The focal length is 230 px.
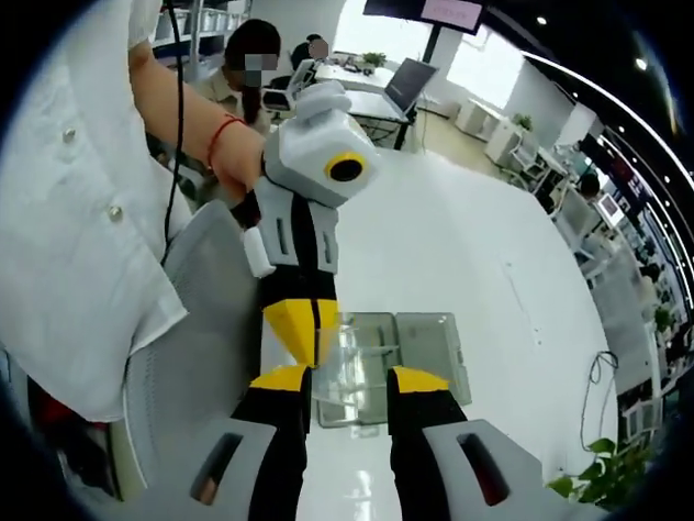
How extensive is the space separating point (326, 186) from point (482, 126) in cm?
511.1

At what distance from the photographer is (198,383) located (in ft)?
0.677

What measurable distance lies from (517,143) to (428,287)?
12.455 feet

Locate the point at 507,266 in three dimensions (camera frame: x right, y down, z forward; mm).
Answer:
(432, 15, 517)

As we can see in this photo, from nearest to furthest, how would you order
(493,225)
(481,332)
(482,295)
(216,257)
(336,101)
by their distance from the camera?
(336,101)
(216,257)
(481,332)
(482,295)
(493,225)

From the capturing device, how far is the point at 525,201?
815 millimetres

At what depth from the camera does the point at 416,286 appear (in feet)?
1.403

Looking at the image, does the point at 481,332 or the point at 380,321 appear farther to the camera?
the point at 481,332

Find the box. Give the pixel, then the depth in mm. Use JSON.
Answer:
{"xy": [427, 346], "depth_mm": 331}

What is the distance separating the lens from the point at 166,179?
19.2 cm

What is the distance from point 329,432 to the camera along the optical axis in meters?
0.255

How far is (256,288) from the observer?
0.366 meters

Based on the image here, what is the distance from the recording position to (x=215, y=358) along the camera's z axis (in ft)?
0.814

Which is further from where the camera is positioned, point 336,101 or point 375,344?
point 375,344

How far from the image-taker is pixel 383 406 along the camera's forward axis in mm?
287

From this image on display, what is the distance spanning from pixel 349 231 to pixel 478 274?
0.311 m

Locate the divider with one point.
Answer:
[356, 365]

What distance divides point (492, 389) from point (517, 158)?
11.852 ft

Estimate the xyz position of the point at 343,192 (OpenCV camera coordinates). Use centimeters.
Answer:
(-0.3, -5.2, 17.5)
